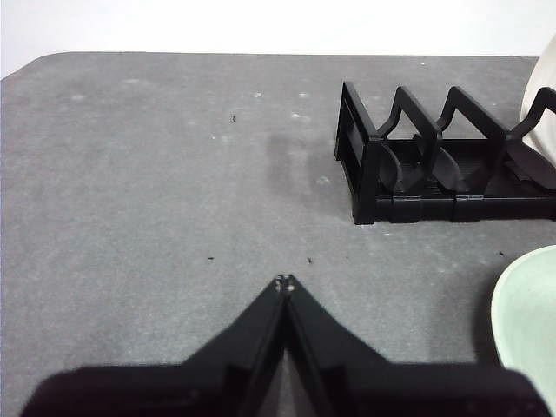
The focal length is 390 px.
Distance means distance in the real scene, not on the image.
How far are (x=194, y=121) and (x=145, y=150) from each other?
0.082 metres

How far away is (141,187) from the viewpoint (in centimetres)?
35.8

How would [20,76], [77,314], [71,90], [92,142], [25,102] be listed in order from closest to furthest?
[77,314], [92,142], [25,102], [71,90], [20,76]

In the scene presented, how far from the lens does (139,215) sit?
0.327 meters

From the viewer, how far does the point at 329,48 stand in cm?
70.0

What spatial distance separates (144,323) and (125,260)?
6.1 cm

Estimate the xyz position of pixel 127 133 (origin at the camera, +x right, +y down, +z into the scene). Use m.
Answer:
(-0.175, -0.084, 0.441)

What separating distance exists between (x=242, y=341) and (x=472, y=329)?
0.679 ft

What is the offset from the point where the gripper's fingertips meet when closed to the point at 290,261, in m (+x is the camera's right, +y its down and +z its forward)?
(0.004, 0.011, 0.156)

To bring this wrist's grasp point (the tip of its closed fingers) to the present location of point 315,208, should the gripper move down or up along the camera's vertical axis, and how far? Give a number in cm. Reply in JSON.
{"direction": "up", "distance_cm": 2.7}

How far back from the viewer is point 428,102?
0.541 meters

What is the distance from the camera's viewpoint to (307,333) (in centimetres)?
9.1

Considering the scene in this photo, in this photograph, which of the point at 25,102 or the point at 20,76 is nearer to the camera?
the point at 25,102

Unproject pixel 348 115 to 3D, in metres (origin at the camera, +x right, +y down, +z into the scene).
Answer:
(0.059, -0.087, 0.364)

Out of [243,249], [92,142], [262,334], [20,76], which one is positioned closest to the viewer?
[262,334]

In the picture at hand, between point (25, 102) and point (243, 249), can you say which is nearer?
point (243, 249)

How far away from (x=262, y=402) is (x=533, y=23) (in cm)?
83.2

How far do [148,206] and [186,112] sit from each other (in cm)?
19.4

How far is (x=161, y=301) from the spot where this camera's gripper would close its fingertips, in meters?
0.151

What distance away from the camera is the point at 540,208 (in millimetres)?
328

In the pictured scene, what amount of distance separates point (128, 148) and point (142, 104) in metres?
0.116

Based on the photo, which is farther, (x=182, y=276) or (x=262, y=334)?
(x=182, y=276)

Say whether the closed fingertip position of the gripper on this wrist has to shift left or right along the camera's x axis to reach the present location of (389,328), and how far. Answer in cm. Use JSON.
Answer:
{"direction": "right", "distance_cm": 6.5}

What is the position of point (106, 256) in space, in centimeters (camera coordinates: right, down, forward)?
(-12.9, 3.5, 28.7)

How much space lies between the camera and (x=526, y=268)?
0.256 m

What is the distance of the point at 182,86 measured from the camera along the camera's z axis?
55.9 cm

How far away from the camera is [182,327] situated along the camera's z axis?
9.47 inches
